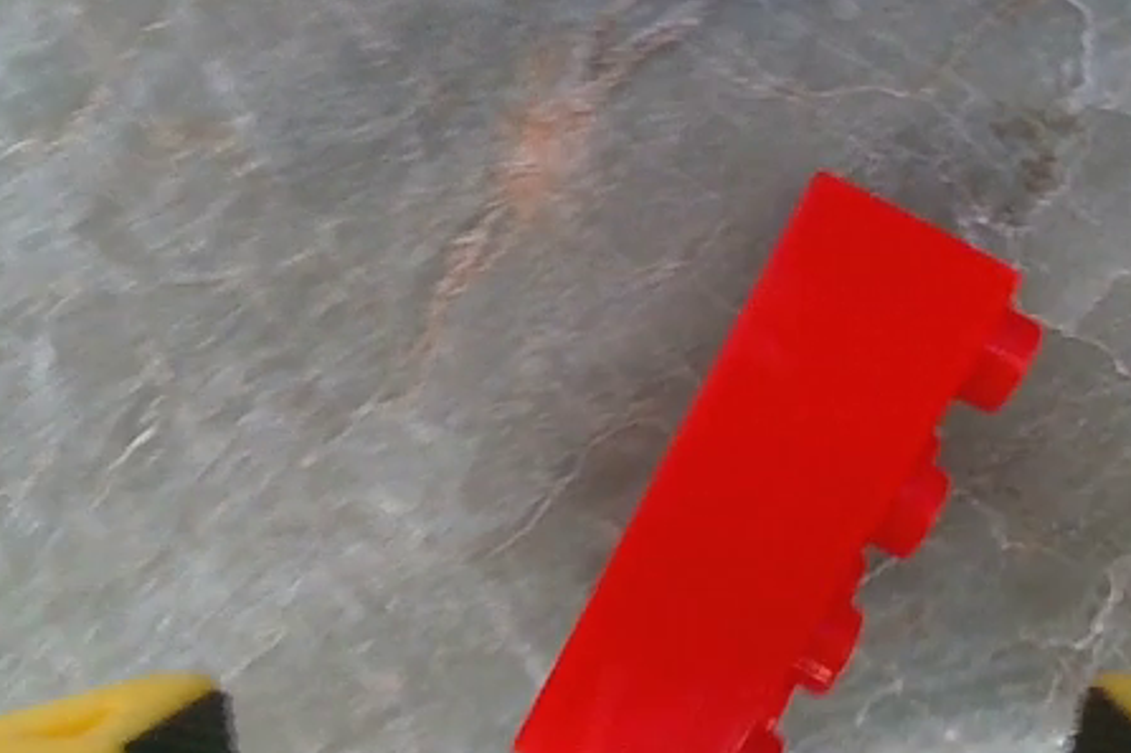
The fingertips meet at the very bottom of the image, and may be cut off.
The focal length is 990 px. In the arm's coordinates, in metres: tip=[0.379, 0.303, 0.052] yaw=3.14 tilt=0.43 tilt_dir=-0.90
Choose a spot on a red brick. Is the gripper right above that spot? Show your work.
Red brick: at (777, 508)
Where the gripper would land: (651, 719)
Offset right in the image ~ 0.012 m
Offset up in the image ~ 0.022 m
Image right, in the arm's axes = (cos(yaw), sin(yaw)) = (cos(3.14), sin(3.14)) = (-1.000, 0.002)
Image up, in the arm's axes = (-sin(yaw), cos(yaw)) = (-0.002, -1.000)
Move = offset right * image right + offset up * image up = 0.012 * (-1.000, 0.002) + 0.022 * (-0.002, -1.000) = (-0.012, -0.022) m
Goal = tip + move = (0.379, 0.303) + (-0.012, -0.022) = (0.367, 0.281) m
Distance to move = sqrt((-0.012)**2 + (-0.022)**2) = 0.025 m
Lined up (within 0.02 m)? 0.025 >= 0.02, so no
